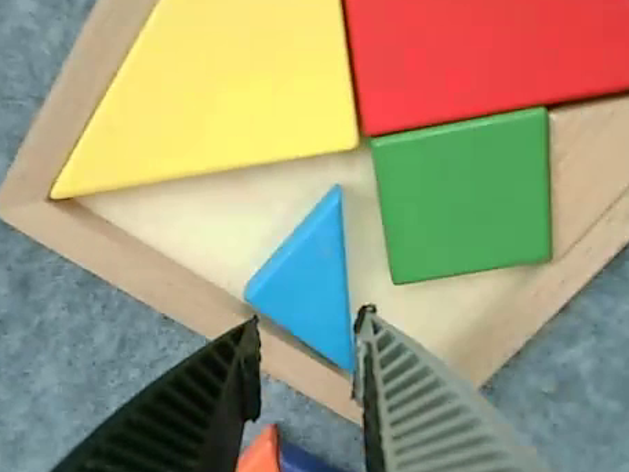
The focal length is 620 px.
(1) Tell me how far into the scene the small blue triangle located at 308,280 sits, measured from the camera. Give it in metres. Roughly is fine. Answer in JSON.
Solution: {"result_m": 0.14}
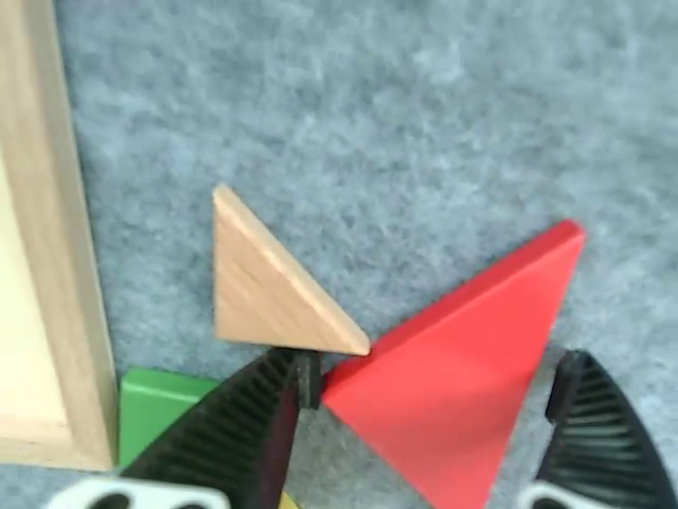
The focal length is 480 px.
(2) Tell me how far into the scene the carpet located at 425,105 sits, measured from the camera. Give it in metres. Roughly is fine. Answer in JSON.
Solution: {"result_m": 0.09}
